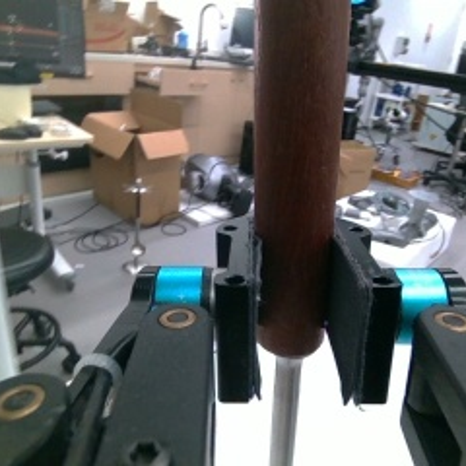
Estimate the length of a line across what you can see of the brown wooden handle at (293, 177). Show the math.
Actual size ~ 1.8 cm
Endpoints: (255, 177), (337, 179)
Size in the image = sqrt((337 - 255)**2 + (179 - 177)**2) = 82 px
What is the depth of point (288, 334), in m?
0.098
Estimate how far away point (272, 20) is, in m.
0.083
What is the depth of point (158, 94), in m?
2.491
